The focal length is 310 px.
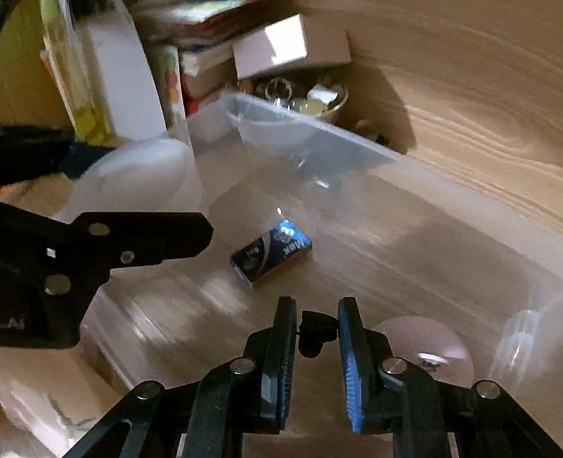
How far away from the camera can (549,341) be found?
4.04 inches

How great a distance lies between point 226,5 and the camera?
181 mm

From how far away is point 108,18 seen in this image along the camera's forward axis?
188mm

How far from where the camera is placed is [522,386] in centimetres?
10.4

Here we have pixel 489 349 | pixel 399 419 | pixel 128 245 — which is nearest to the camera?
pixel 399 419

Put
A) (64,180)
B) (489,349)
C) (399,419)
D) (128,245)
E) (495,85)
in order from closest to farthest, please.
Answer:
(399,419) < (128,245) < (489,349) < (495,85) < (64,180)

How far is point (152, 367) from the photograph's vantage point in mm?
159

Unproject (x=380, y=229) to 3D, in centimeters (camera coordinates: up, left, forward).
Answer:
(-0.1, -6.4, 19.3)

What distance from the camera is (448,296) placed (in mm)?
170

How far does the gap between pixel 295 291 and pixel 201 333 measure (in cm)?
6.3

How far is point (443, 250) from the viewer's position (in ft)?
0.535

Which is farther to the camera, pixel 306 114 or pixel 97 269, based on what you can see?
pixel 306 114

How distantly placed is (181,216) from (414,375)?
0.093 meters

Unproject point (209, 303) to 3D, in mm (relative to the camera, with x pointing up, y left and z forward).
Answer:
(-46, 46, 185)

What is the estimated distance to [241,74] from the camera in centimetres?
22.9

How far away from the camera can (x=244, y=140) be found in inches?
9.10

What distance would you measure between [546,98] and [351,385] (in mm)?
243

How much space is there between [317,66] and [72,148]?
0.191 meters

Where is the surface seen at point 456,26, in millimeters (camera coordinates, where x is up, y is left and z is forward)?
(154, -126, 165)

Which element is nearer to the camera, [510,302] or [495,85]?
[510,302]

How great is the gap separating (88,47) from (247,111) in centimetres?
23.2

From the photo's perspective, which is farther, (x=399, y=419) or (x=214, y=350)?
(x=214, y=350)

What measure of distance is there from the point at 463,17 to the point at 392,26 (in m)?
0.060
